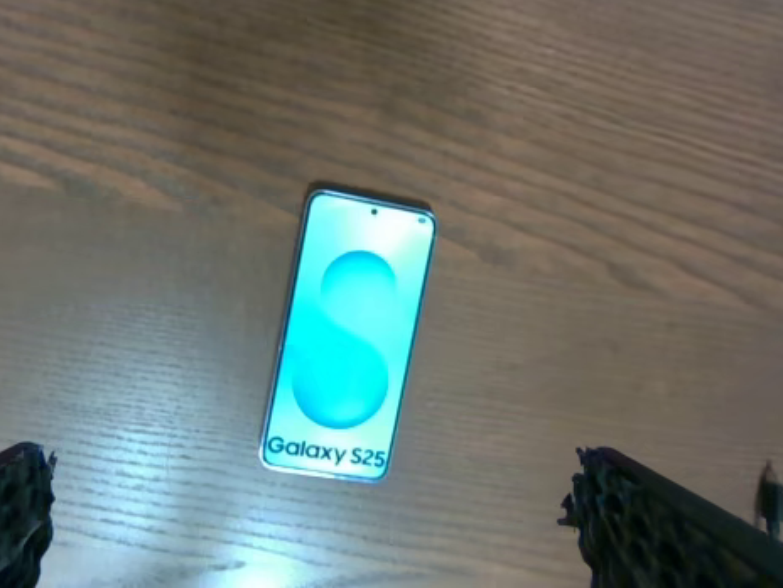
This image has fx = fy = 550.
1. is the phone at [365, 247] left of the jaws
no
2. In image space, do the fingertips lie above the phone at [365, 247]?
no
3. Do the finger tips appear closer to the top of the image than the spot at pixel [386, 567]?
yes
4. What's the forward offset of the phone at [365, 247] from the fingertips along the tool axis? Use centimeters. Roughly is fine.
around 19 centimeters
